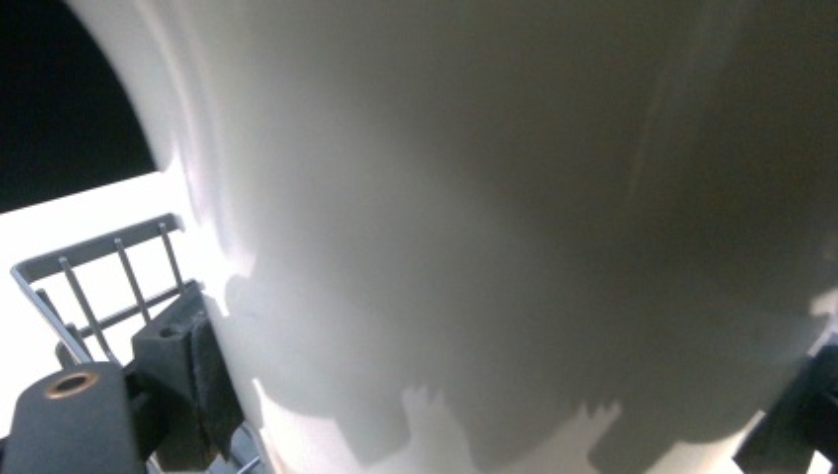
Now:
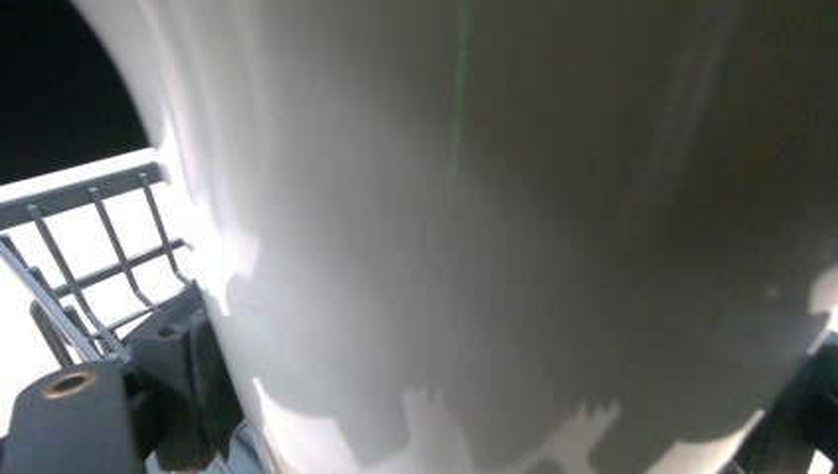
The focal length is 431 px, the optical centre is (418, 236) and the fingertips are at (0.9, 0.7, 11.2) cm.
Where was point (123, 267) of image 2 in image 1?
[140, 308]
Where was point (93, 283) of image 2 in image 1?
[113, 323]
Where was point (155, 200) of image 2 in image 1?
[172, 247]
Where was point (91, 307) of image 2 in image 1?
[111, 347]
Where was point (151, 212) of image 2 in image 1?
[168, 257]
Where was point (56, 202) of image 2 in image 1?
[84, 253]
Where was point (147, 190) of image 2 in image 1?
[165, 238]
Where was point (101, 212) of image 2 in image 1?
[124, 260]
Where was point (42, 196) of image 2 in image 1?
[71, 249]
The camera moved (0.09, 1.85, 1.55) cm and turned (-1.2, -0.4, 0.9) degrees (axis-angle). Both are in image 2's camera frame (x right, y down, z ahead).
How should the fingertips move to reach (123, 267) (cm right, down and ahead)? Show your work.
In image 1: (140, 308)
Lens distortion: small
Without the rotation = (140, 308) rotated by (1.2, 0.4, -0.9) degrees = (146, 303)
Disparity in y = 303 - 267 = 36 px
Pixels from centre = 303 - 236 = 67 px
Depth = (focal length * move down - pixels from centre * move ahead) / disparity = (431 * 1.85 - 67 * 1.55) / 36 = (797.35 - 103.85) / 36 = 693.5 / 36 = 19.3 cm
Right of the camera: about -13.4 cm
Down from the camera: about 1.4 cm
From the fingertips = (right, down, depth) - fingertips = (-13.4, 1.4, 19.3) - (0.9, 0.7, 11.2) = (-14.3, 0.7, 8.1) cm
Would closing now pinch that exact spot? no
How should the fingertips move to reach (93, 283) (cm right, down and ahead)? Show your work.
In image 1: (113, 323)
Lens distortion: small
Without the rotation = (113, 323) rotated by (1.2, 0.4, -0.9) degrees = (120, 318)
Disparity in y = 318 - 283 = 35 px
Pixels from centre = 318 - 236 = 82 px
Depth = (focal length * move down - pixels from centre * move ahead) / disparity = (431 * 1.85 - 82 * 1.55) / 35 = (797.35 - 127.1) / 35 = 670.25 / 35 = 19.1 cm
Right of the camera = (x - centre x) * depth / focal length = (93 - 418) * 19.1 / 431 = -14.4 cm
Down from the camera = (y - centre y) * depth / focal length = (283 - 236) * 19.1 / 431 = 2.1 cm
From the fingertips = (right, down, depth) - fingertips = (-14.4, 2.1, 19.1) - (0.9, 0.7, 11.2) = (-15.3, 1.4, 7.9) cm
Would closing now pinch that exact spot? no
